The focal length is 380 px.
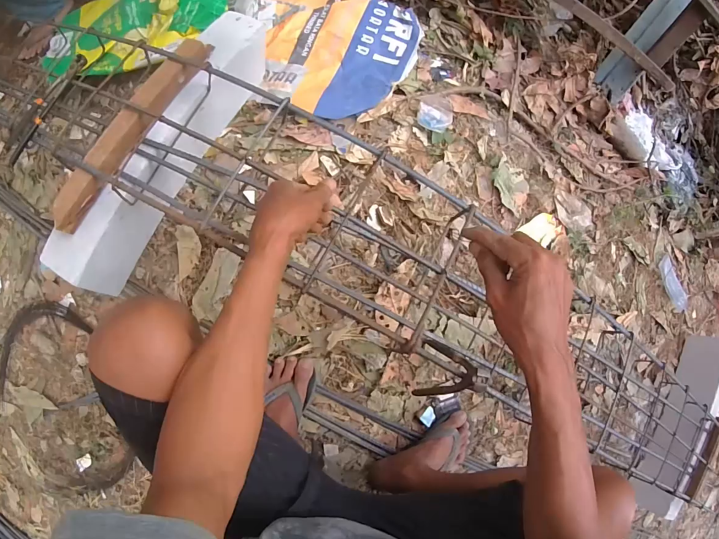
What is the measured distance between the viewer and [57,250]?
449mm

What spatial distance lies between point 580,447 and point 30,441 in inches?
39.16

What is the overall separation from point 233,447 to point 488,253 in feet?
0.965

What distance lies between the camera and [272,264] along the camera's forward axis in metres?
0.361

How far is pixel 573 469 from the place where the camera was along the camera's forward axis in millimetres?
281

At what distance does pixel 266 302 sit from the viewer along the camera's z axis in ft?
1.153

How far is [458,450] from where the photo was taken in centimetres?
69.9

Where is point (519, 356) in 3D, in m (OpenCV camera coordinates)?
(0.143, 0.074, 0.307)

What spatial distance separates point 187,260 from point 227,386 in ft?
1.549

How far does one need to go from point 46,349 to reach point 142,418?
0.521 metres

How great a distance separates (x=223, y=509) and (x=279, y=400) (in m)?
0.403

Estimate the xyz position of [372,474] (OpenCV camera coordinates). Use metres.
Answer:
(0.030, 0.406, 0.670)

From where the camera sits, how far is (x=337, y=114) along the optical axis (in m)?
0.755

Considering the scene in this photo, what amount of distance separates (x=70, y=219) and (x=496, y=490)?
0.720 m

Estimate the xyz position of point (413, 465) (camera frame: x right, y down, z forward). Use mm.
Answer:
(101, 351, 609)

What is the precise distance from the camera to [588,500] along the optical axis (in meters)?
0.274

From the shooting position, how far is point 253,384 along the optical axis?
1.028ft

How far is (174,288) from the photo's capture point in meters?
0.689
